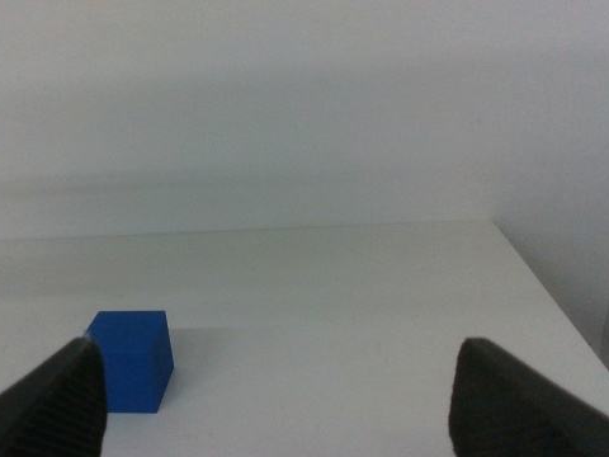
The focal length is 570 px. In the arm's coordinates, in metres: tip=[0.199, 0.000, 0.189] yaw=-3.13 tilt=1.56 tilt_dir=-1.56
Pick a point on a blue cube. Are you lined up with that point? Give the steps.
Blue cube: at (131, 359)
Where the gripper would land if it went straight down: below the picture
Error right in the picture: about -0.093 m
Error up in the picture: about 0.218 m
Picture right, in the arm's axes = (cos(yaw), sin(yaw)) = (cos(-3.13), sin(-3.13)) = (-1.000, -0.012)
Picture up, in the arm's axes = (-sin(yaw), cos(yaw)) = (0.012, -1.000)
Move = error right * picture right + error up * picture up = -0.093 * (-1.000, -0.012) + 0.218 * (0.012, -1.000) = (0.096, -0.217) m
Target = tip + move = (0.199, 0.000) + (0.096, -0.217) = (0.295, -0.217) m
Distance to move = sqrt(0.096^2 + (-0.217)^2) = 0.237 m
Lined up (within 0.02 m)? 0.237 >= 0.02, so no
